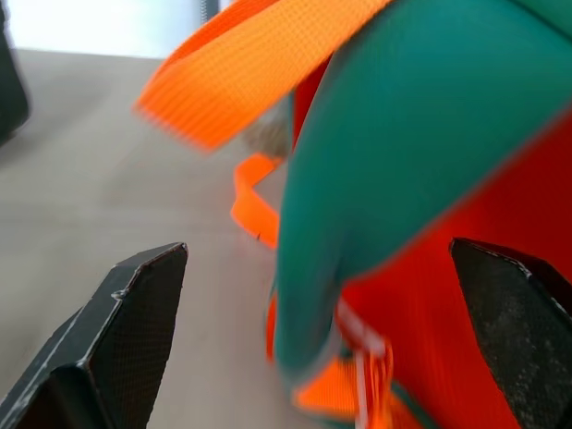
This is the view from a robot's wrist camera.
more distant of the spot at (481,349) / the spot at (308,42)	The spot at (481,349).
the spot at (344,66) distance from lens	0.071 m.
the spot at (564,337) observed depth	0.062 m.
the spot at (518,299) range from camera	0.073 m.
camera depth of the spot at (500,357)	0.080 m.
